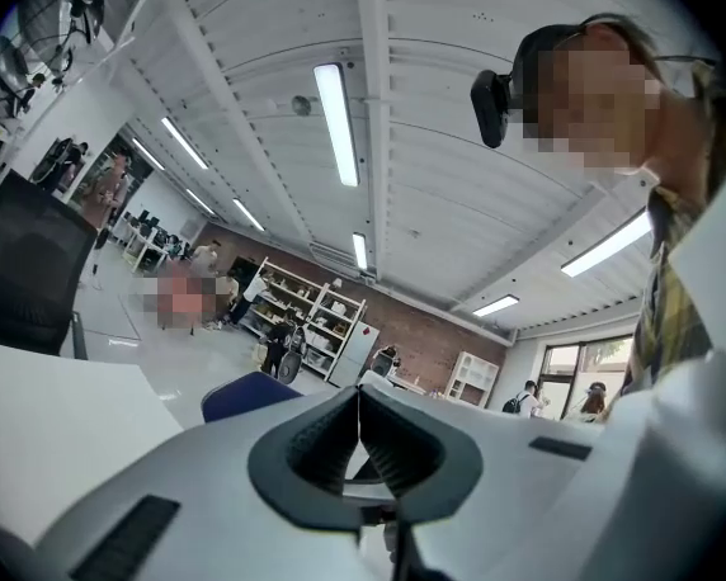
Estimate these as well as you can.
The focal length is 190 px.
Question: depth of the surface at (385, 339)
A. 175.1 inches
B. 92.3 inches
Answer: A. 175.1 inches

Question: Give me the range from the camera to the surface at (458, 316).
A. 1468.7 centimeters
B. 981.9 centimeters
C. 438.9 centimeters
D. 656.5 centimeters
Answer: C. 438.9 centimeters

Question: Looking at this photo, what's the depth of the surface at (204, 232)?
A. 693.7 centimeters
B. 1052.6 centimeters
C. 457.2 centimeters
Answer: C. 457.2 centimeters

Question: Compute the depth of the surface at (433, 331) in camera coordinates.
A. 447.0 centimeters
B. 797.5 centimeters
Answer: A. 447.0 centimeters

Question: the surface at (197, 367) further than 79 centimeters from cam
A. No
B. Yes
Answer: B. Yes

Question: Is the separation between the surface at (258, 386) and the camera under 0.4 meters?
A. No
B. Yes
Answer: A. No

